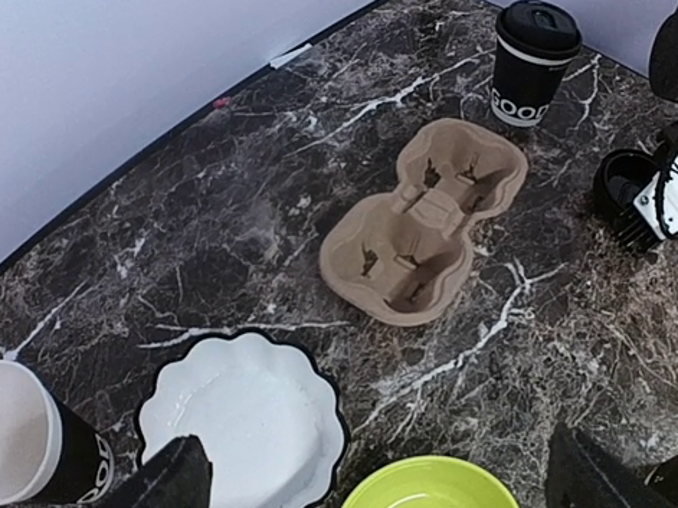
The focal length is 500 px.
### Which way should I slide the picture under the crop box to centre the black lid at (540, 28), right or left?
left

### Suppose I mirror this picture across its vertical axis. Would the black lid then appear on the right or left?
left

